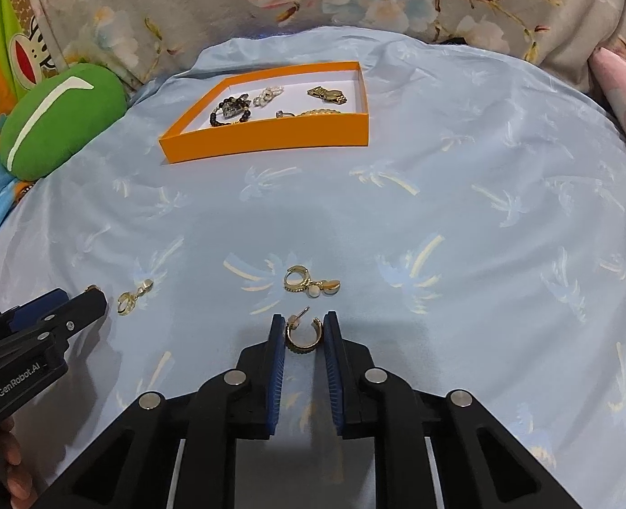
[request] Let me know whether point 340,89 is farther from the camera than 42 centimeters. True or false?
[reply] False
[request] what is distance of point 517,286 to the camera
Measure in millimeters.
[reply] 126 millimeters
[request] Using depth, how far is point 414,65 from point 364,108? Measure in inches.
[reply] 7.9 inches
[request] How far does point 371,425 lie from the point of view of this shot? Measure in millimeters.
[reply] 65 millimeters
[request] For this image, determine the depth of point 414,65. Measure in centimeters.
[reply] 33.0 centimeters
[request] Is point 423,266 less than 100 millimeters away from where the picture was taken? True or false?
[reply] False
